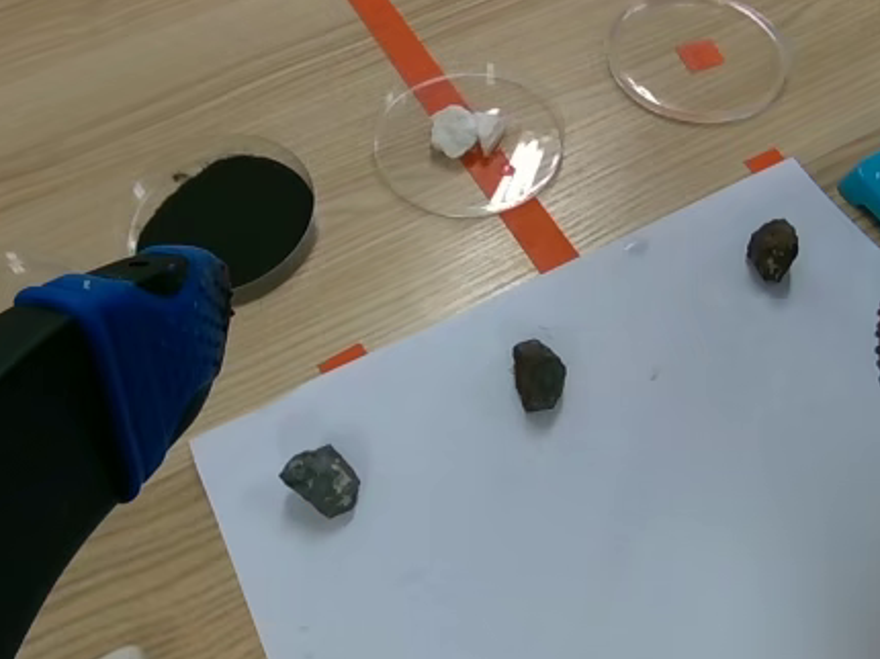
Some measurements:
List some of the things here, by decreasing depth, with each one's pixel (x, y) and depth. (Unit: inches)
1. red plastic part: [698, 56], 16.3 in
2. clear petri dish: [529, 158], 15.0 in
3. white stone: [490, 125], 14.8 in
4. white stone: [455, 129], 14.8 in
5. black powder dish: [252, 211], 14.3 in
6. dark rock: [772, 248], 13.1 in
7. dark rock: [539, 377], 12.0 in
8. dark rock: [322, 477], 11.2 in

